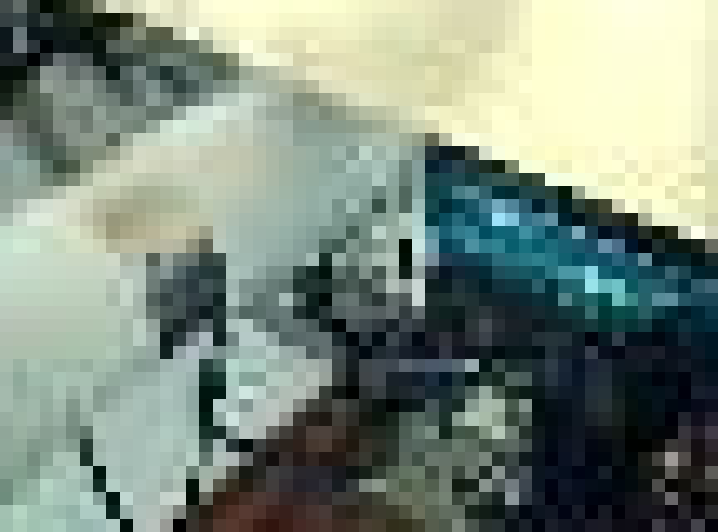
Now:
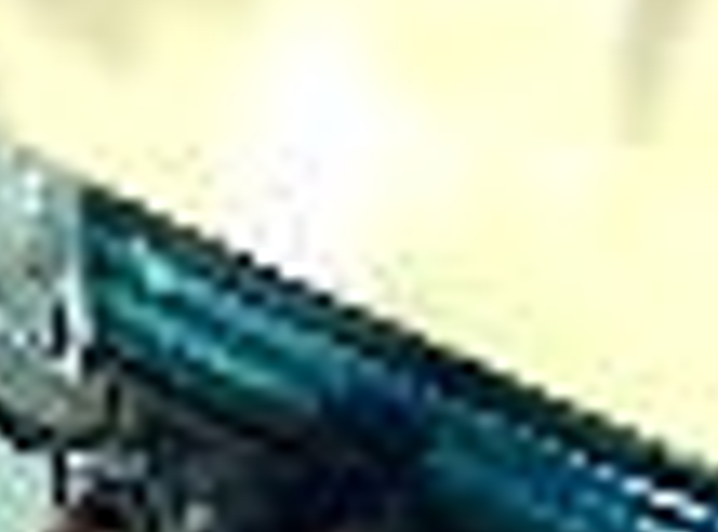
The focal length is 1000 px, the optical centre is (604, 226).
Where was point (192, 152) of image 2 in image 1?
[568, 129]
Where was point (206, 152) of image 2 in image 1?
[580, 129]
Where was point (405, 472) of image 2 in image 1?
out of view
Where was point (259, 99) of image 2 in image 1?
[632, 90]
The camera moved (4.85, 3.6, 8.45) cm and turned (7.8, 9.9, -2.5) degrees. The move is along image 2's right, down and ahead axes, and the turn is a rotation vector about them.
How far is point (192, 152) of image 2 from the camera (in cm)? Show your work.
Same point in image 1: (568, 129)
Lens distortion: too large to triangulate
Estimated depth ≈ 30.4 cm
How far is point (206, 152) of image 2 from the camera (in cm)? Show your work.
Same point in image 1: (580, 129)
Lens distortion: too large to triangulate
Estimated depth ≈ 30.1 cm
